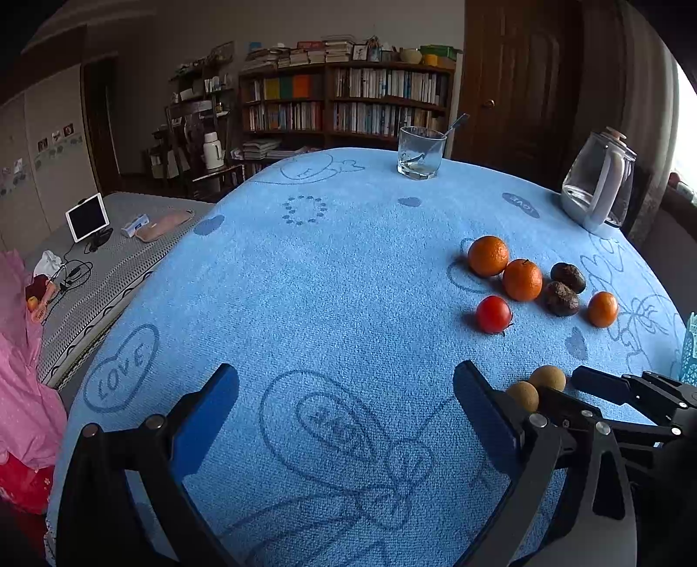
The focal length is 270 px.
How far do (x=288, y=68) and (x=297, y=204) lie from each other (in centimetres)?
187.3

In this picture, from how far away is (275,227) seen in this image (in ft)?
0.84

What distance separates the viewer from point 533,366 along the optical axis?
0.512ft

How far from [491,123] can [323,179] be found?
1.70m

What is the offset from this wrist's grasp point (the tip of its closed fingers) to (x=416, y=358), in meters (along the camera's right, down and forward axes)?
(0.046, 0.011, 0.033)

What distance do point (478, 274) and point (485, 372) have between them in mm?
103

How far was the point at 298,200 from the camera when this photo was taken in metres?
0.30

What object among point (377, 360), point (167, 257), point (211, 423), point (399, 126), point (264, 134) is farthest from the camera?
point (264, 134)

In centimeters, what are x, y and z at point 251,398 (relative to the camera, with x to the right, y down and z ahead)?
(-5.3, 6.2, 13.6)

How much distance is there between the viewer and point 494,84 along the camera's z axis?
1.16m

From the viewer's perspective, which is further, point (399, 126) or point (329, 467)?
point (399, 126)

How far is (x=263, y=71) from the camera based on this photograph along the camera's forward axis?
1.45m

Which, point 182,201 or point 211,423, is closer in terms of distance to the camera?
point 211,423

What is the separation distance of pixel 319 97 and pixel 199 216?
4.083ft

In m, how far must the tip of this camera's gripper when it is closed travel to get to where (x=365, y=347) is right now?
0.04

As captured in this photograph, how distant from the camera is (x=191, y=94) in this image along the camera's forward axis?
6.354ft

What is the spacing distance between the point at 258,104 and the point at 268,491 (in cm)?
237.5

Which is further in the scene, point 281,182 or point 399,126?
point 399,126

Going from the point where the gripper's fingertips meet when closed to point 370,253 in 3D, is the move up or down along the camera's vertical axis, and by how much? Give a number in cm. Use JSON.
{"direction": "up", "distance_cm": 6.5}

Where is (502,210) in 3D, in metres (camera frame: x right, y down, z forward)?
(0.223, -0.110, 0.324)

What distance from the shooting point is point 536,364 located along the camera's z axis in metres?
0.16

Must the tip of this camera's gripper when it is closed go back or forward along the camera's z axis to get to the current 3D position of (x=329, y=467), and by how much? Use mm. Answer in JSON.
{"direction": "back", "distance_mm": 19}

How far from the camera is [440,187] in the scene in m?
0.36

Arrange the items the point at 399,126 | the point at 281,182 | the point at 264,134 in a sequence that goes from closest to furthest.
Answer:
the point at 281,182 → the point at 399,126 → the point at 264,134

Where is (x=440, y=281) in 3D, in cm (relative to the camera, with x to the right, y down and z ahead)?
(8.0, -0.6, 21.7)

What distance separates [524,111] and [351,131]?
1224 millimetres

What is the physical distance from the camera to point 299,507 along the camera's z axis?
0.09 m
